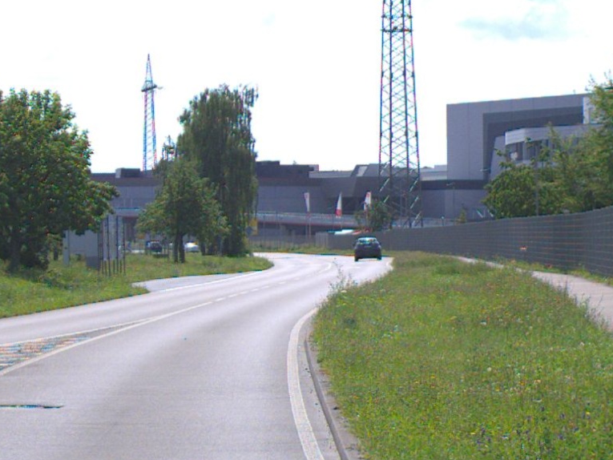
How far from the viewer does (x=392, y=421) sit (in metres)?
20.3

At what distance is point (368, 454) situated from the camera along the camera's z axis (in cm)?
1860

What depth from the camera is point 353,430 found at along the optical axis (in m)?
21.7

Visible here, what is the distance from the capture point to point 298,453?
774 inches

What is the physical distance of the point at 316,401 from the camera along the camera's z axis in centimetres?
2551

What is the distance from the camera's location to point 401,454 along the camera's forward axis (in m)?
17.8
